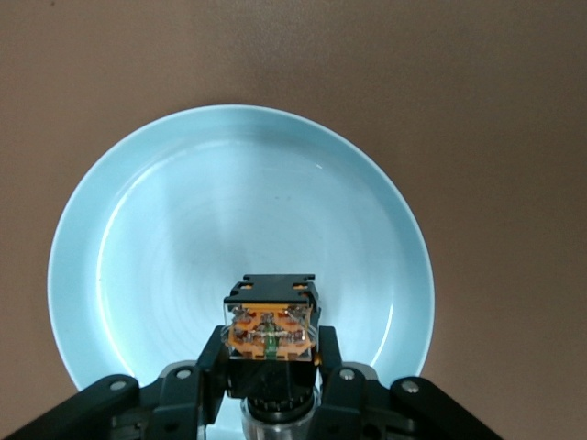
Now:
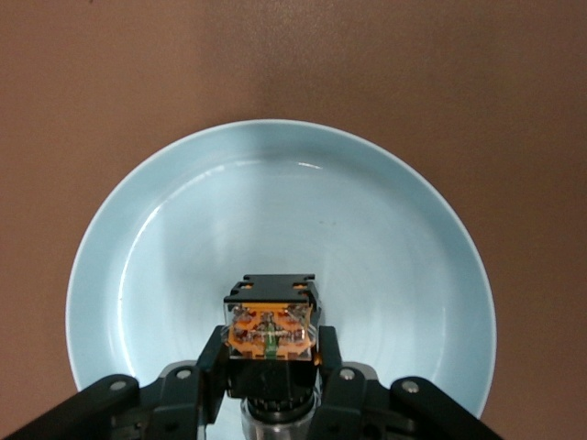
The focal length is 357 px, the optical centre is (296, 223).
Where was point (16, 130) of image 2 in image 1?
out of view
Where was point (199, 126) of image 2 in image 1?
[184, 107]
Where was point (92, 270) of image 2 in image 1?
[73, 249]
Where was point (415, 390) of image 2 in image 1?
on the gripper
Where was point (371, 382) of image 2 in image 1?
on the gripper
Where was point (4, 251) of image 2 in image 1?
out of view
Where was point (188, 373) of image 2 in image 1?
on the gripper
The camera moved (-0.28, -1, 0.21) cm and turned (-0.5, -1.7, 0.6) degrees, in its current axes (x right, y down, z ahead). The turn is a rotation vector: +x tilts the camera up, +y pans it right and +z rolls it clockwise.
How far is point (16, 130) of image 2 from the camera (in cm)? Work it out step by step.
Match in image 1: out of view, so can't triangulate
Depth by eye: about 17.4 cm
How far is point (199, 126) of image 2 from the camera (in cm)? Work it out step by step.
Match in image 1: (184, 107)
Lens distortion: small
Without the rotation = (184, 107) rotated by (0.5, 1.7, -0.6) degrees = (194, 106)
Parallax in y = 106 - 126 = -20 px
Pixels from centre = 106 - 223 = -117 px
Depth = (focal length * move down - pixels from centre * move ahead) / parallax = (357 * (-1) - (-117) * 0.21) / (-20) = (-357 - (-24.57)) / (-20) = -332.43 / (-20) = 16.6 cm
